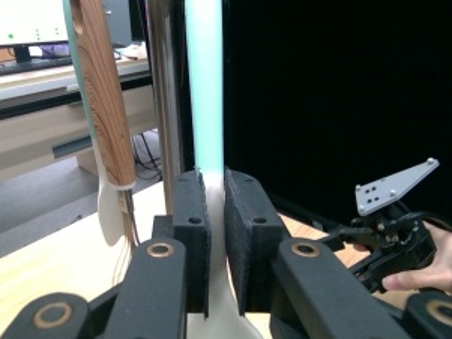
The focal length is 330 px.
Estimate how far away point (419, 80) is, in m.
0.725
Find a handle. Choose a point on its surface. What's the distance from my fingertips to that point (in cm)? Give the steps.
Where the fingertips would meet: at (206, 201), depth ≈ 11.4 cm
Handle: at (104, 96), depth ≈ 17.7 cm
Ahead = object depth - fingertip depth = 17.7 - 11.4 = 6.3 cm
Right of the fingertips ≈ -5.0 cm
Down from the fingertips ≈ -5.3 cm
Straight-line distance = √(ahead² + right² + down²) = √(6.3² + (-5.0)² + (-5.3)²) = 9.6 cm
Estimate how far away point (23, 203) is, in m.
1.848
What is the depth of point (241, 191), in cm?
9.2
